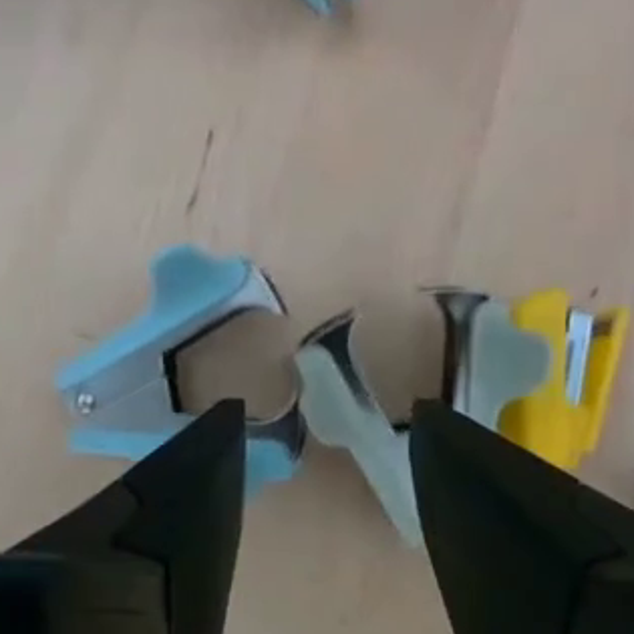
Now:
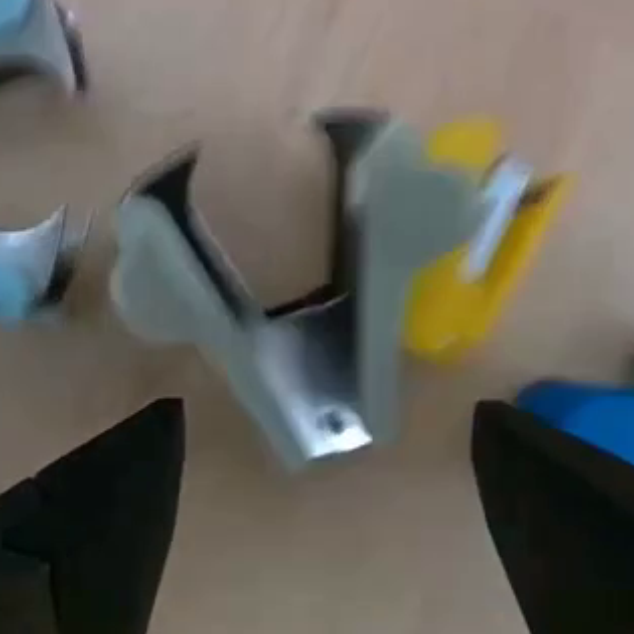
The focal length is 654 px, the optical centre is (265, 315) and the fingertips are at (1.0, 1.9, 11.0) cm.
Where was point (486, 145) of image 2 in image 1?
[561, 304]
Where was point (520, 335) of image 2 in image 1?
out of view
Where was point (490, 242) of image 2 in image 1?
[578, 372]
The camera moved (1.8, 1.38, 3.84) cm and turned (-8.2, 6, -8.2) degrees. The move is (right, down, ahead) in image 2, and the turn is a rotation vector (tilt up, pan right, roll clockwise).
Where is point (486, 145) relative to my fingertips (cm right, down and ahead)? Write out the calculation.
Match in image 1: (561, 304)
Lens distortion: small
Corrected for the turn = (561, 304) rotated by (8.2, -6, 8.2) degrees = (489, 249)
Parallax in y = 249 − 145 = 104 px
Pixels from centre = 249 − 315 = -66 px
Depth = (focal length × move down − pixels from centre × move ahead) / parallax = (654 × 1.38 − (-66) × 3.84) / 104 = (902.52 − (-253.44)) / 104 = 1155.96 / 104 = 11.1 cm
Right of the camera = (x − centre x) × depth / focal length = (486 − 265) × 11.1 / 654 = 3.8 cm
Down from the camera = (y − centre y) × depth / focal length = (145 − 315) × 11.1 / 654 = -2.9 cm
Offset = (right, down, depth) − fingertips = (3.8, -2.9, 11.1) − (1.0, 1.9, 11.0) = (2.8, -4.8, 0.1) cm
Would closing now pinch that exact spot? no
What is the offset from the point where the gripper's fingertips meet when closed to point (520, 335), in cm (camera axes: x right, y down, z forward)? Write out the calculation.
Match in image 1: out of view, so can't triangulate
Depth by eye ≈ 12.2 cm
Right of the camera = (x − centre x) × depth / focal length = (520 − 265) × 12.2 / 654 = 4.8 cm
Down from the camera = (y − centre y) × depth / focal length = (335 − 315) × 12.2 / 654 = 0.4 cm
Offset = (right, down, depth) − fingertips = (4.8, 0.4, 12.2) − (1.0, 1.9, 11.0) = (3.8, -1.5, 1.2) cm
Would closing now pinch that exact spot? no
